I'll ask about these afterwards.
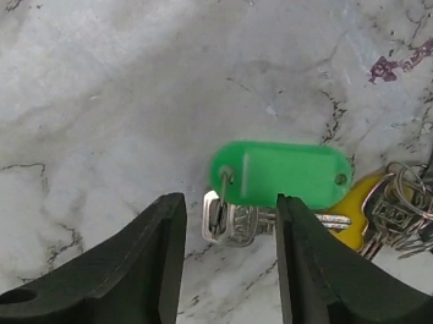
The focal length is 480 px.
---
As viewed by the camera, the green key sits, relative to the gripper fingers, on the right.
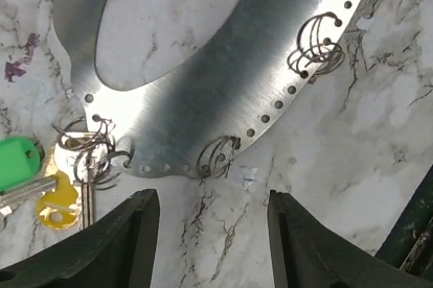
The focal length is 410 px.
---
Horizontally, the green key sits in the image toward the left.
